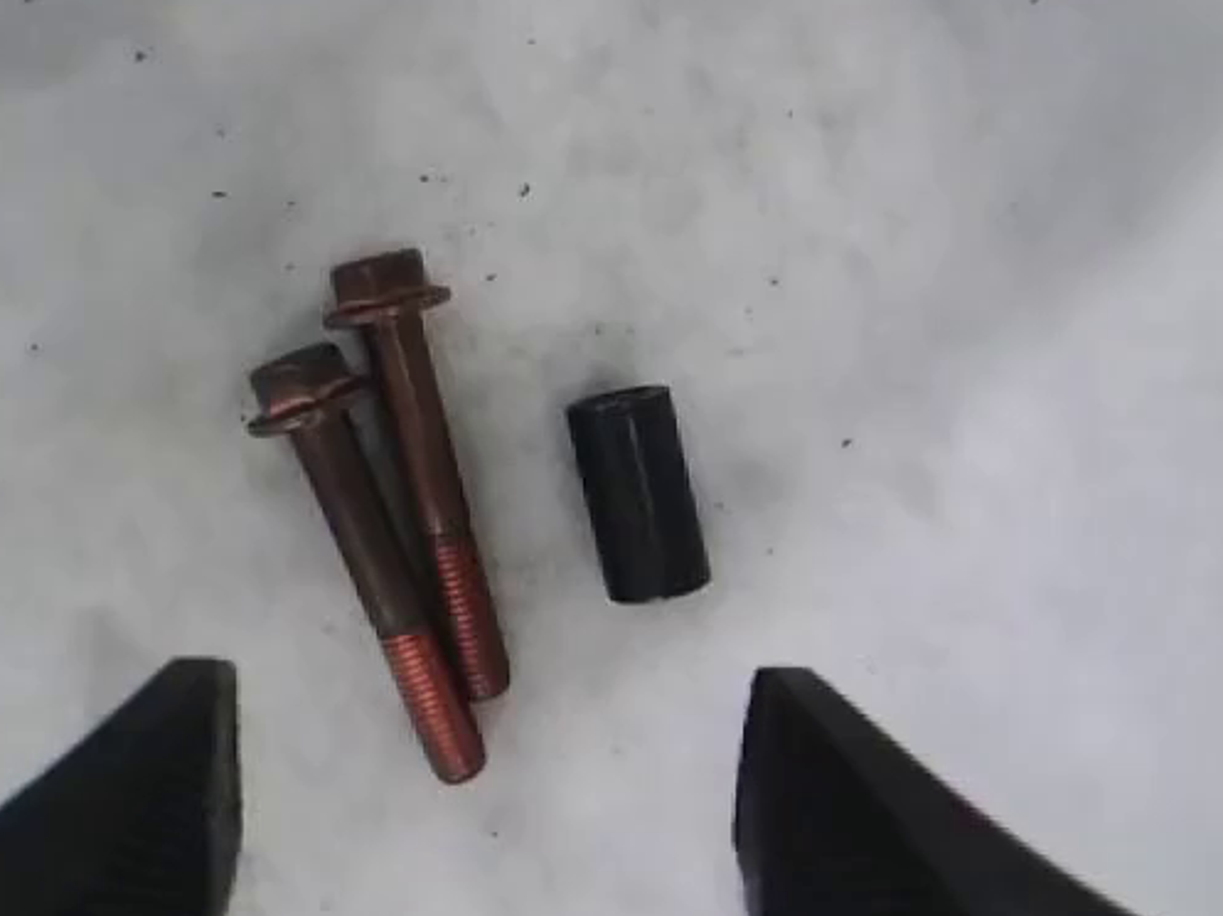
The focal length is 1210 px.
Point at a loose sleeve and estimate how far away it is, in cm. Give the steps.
Position in the image: (638, 496)
Edges: (616, 392), (661, 599)
Apparent span = sqrt((661 - 616)^2 + (599 - 392)^2) = 212 px
True span: about 3.5 cm
Distance from the camera = focal length * true span / apparent span = 1210 * 3.5 / 212 = 20.0 cm
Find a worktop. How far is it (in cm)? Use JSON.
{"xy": [921, 183], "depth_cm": 22.7}
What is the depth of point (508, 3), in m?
0.205
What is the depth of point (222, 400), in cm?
19.4
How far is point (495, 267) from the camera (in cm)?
20.5
